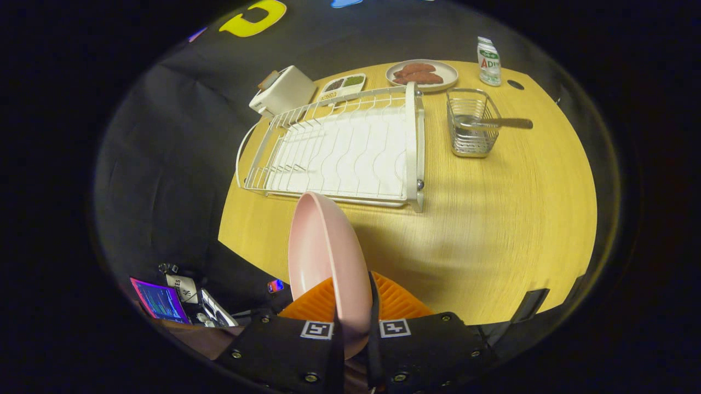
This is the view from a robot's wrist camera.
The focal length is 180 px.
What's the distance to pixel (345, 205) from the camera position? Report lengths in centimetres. Around 33.9 cm.
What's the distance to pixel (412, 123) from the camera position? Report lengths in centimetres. Around 18.9 cm.
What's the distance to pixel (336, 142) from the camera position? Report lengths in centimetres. Around 39.4 cm.
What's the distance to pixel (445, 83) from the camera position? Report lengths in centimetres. Around 29.6 cm.
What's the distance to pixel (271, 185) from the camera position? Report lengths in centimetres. Around 45.2 cm.
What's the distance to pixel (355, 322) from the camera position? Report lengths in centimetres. Around 7.6 cm.
